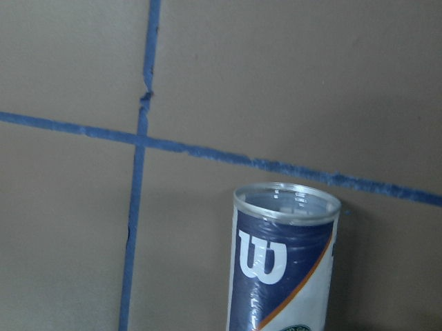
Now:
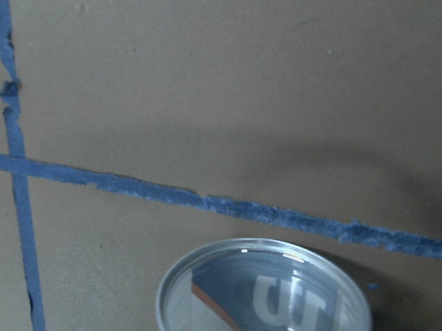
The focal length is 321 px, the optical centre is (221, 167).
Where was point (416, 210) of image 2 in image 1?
[369, 166]
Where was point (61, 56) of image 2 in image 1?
[179, 79]
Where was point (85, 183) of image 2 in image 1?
[181, 151]
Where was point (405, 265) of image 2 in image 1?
[364, 199]
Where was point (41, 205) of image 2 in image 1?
[151, 165]
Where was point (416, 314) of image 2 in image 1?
[372, 230]
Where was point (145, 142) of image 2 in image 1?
[221, 127]
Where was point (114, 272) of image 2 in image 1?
[191, 209]
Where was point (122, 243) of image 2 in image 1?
[199, 189]
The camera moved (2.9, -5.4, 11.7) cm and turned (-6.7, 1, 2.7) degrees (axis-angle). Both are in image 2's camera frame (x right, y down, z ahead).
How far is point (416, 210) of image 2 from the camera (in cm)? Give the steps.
Match in image 1: (369, 166)
Lens distortion: small
Corrected for the turn = (369, 166) rotated by (6.7, -1, -2.7) degrees = (362, 122)
Shift in y = 122 − 210 = -88 px
Pixels from centre = 122 − 167 = -45 px
Depth = (focal length × move down − pixels from centre × move ahead) ÷ shift = (321 × (-5.4) − (-45) × 11.7) ÷ (-88) = (-1733.4 − (-526.5)) ÷ (-88) = -1206.9 ÷ (-88) = 13.7 cm
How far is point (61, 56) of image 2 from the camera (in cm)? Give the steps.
Match in image 1: (179, 79)
Lens distortion: small
Corrected for the turn = (179, 79) rotated by (6.7, -1, -2.7) degrees = (166, 39)
Shift in x = 166 − 61 = 105 px
Pixels from centre = 166 − 221 = -55 px
Depth = (focal length × move right − pixels from centre × move ahead) ÷ shift = (321 × 2.9 − (-55) × 11.7) ÷ 105 = (930.9 − (-643.5)) ÷ 105 = 1574.4 ÷ 105 = 15.0 cm
